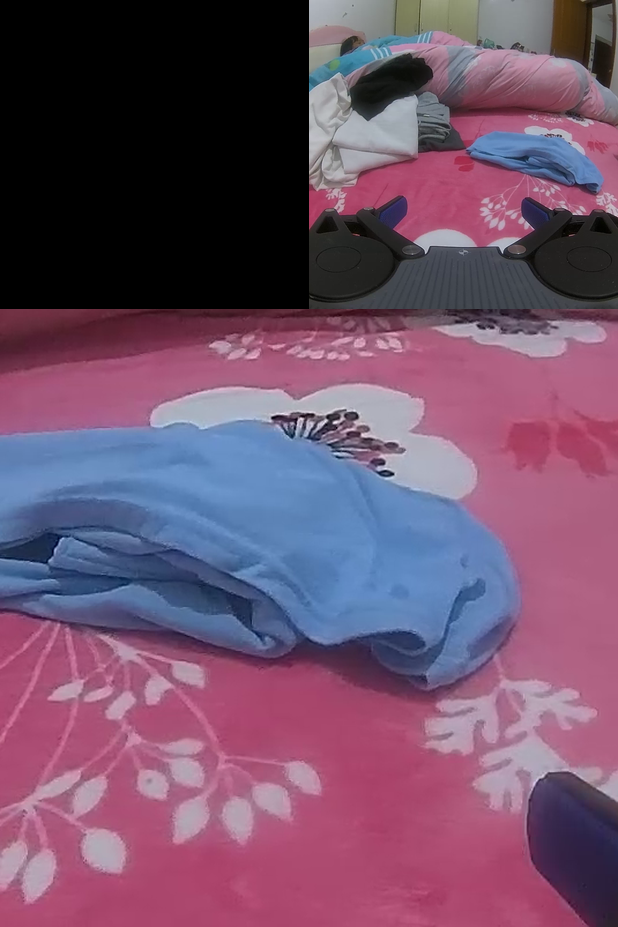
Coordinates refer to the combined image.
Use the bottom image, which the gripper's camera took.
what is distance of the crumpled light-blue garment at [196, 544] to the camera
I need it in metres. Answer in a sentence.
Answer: From the viewpoint of this photo, the crumpled light-blue garment at [196, 544] is 0.366 metres away.
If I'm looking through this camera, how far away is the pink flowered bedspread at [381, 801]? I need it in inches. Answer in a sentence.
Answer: The pink flowered bedspread at [381, 801] sits 12.2 inches from the camera.
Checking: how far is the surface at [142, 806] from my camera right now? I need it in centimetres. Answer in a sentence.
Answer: In this image, the depth of the surface at [142, 806] is roughly 30.2 centimetres.
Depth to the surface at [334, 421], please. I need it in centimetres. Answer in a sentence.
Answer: From where the picture was taken, the surface at [334, 421] is about 60.6 centimetres away.
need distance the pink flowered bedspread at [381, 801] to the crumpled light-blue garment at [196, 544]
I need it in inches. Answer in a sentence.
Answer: distance from the pink flowered bedspread at [381, 801] to the crumpled light-blue garment at [196, 544] is roughly 5.3 inches
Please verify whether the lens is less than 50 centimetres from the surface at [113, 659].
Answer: Yes.
